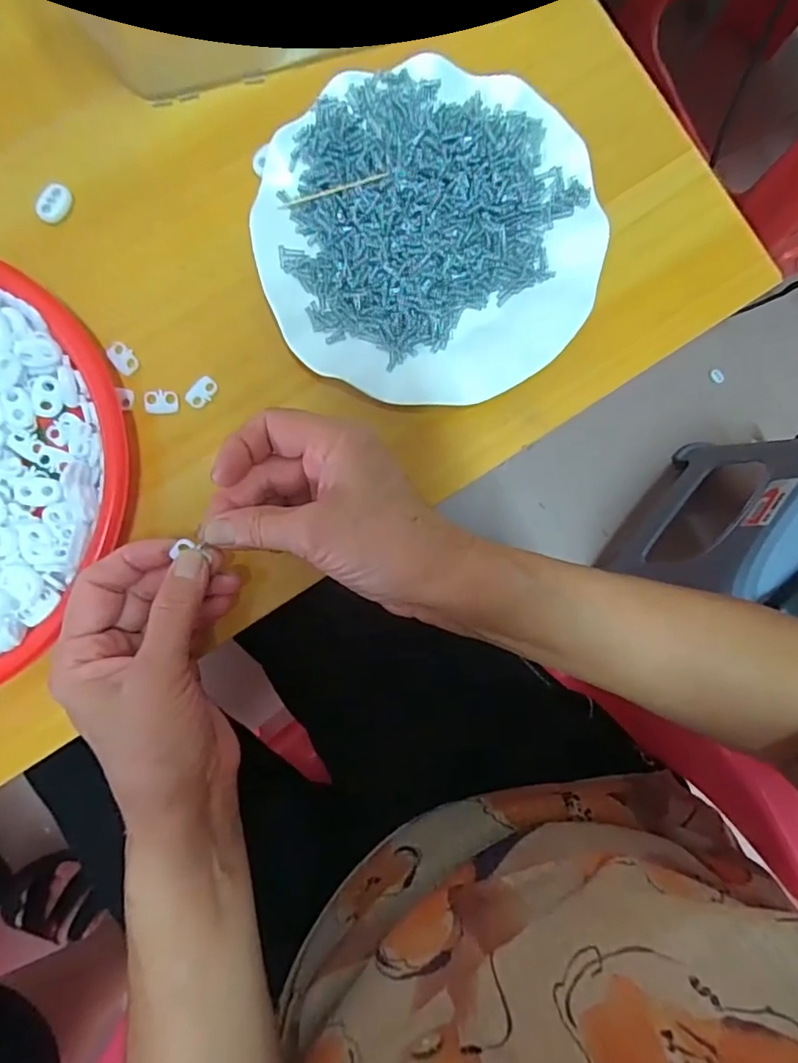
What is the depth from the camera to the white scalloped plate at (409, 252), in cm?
29.5
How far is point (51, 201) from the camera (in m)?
0.29
